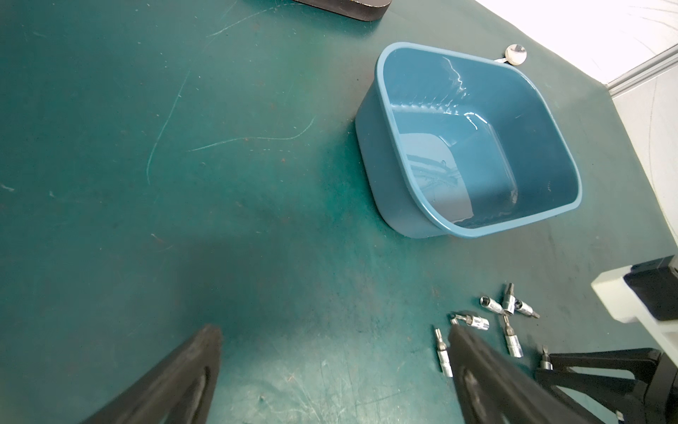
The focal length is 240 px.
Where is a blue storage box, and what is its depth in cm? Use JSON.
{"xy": [471, 168], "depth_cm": 27.9}
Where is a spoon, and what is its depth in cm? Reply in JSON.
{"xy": [516, 53], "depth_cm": 41.3}
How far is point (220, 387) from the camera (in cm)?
13.9
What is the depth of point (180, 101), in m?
0.18
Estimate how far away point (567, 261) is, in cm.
30.1
